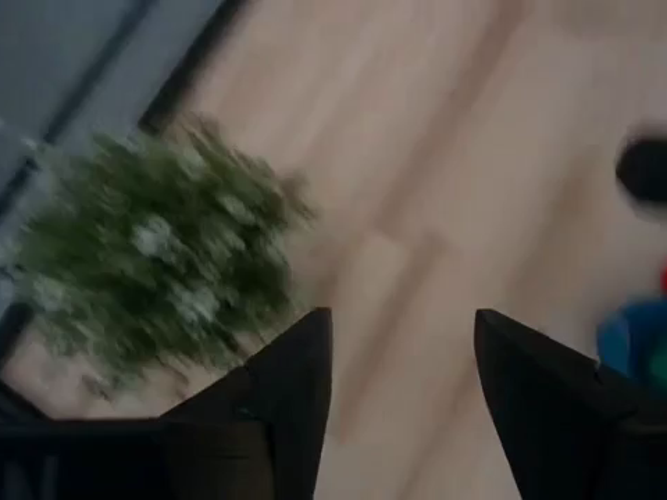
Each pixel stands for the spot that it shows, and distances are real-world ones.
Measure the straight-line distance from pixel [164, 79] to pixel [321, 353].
Straight line: 47.4 cm.
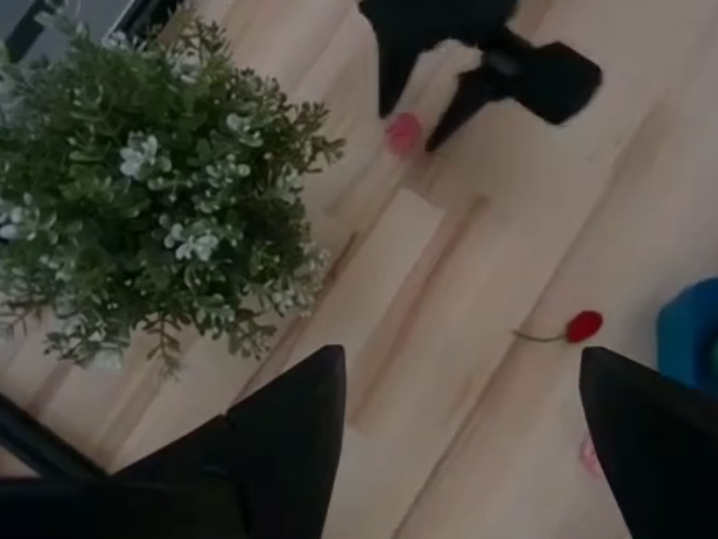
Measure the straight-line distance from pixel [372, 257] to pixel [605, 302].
Straight line: 17.9 cm.
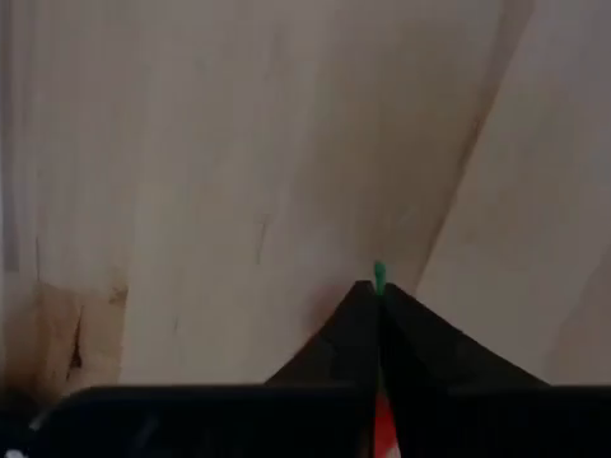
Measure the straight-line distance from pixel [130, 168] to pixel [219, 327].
Straight line: 6.3 cm.
